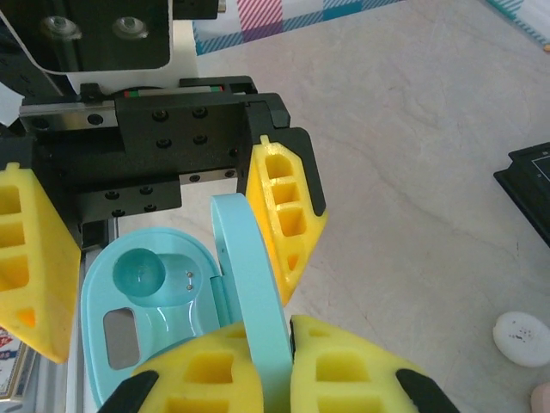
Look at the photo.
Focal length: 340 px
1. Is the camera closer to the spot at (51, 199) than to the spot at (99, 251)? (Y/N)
Y
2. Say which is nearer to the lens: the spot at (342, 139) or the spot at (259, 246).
the spot at (259, 246)
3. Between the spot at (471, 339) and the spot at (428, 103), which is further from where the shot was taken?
the spot at (428, 103)
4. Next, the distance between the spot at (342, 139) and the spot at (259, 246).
44.1cm
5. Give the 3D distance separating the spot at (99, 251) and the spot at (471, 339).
43.7cm
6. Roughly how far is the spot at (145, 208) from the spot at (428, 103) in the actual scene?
47.7cm
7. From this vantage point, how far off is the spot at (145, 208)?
17.4cm
